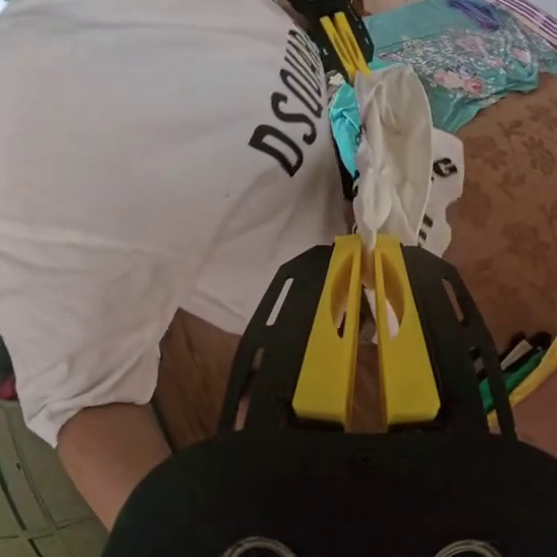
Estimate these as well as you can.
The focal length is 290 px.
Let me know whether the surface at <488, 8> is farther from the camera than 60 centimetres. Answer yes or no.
Yes
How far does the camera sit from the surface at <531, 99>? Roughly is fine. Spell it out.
Ninety-one centimetres
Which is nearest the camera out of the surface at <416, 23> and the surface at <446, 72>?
The surface at <446, 72>
